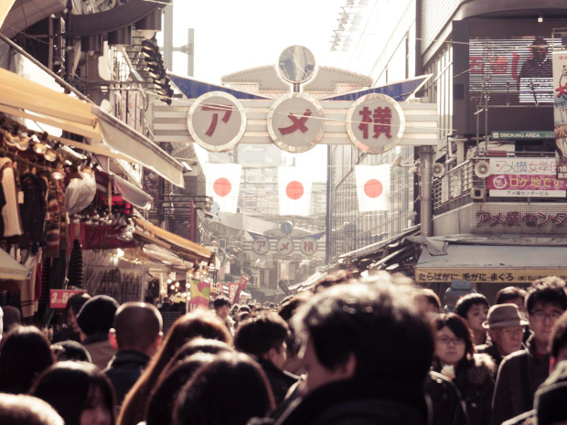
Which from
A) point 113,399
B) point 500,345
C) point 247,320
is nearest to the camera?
point 113,399

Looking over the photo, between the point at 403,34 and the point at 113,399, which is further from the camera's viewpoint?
the point at 403,34

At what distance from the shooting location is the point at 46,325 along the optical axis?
1375 centimetres

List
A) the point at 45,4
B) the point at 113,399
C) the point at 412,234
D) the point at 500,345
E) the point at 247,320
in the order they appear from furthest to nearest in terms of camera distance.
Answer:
the point at 412,234 → the point at 45,4 → the point at 500,345 → the point at 247,320 → the point at 113,399

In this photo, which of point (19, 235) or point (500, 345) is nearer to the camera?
point (500, 345)

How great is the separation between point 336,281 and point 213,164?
75.2ft

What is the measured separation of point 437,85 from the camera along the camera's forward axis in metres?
39.5

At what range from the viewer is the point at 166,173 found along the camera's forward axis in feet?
36.4

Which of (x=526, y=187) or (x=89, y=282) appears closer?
(x=89, y=282)

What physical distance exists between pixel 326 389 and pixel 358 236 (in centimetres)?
6295

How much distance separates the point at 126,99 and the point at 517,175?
40.4 ft

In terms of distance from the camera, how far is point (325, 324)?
2.33m

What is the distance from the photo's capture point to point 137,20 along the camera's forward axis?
16955 mm

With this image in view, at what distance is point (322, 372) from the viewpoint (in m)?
2.34

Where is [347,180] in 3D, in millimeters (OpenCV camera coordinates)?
(4269, -2119, 68105)

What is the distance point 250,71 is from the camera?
103ft

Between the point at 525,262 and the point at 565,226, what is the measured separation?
7.95ft

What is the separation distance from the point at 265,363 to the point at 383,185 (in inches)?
951

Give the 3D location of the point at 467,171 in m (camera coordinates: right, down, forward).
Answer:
(5.79, -1.29, 32.16)

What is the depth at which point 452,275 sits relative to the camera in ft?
93.5

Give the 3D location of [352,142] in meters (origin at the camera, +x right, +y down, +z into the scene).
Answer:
(1.70, -1.74, 25.38)

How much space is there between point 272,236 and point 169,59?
65.4ft

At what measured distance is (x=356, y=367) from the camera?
7.53 feet
